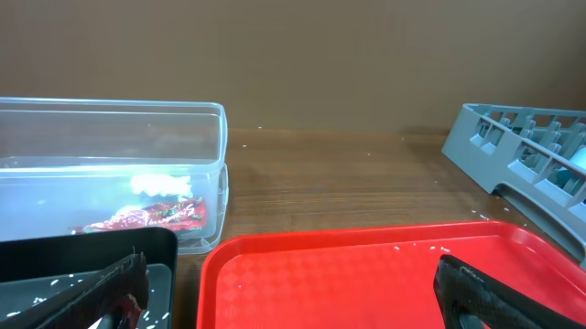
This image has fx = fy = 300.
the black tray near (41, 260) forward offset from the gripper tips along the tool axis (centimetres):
12.8
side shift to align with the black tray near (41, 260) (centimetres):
left 22.5
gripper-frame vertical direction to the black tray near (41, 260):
down
